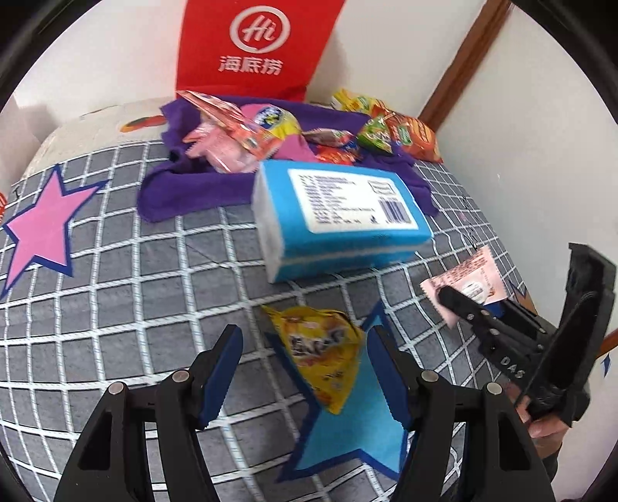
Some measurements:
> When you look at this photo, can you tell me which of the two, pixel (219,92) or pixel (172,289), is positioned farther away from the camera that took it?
That's pixel (219,92).
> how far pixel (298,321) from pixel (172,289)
That's roughly 10.0 centimeters.
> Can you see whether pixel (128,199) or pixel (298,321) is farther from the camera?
I'd go with pixel (128,199).
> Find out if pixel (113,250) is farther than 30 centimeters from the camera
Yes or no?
no
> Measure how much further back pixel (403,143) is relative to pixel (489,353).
Pixel (403,143) is 26.8 centimeters farther back.
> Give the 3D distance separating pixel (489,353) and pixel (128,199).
Around 33.8 centimeters, point to point.
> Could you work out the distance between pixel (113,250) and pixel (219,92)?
Best guess: 29.1 centimeters.
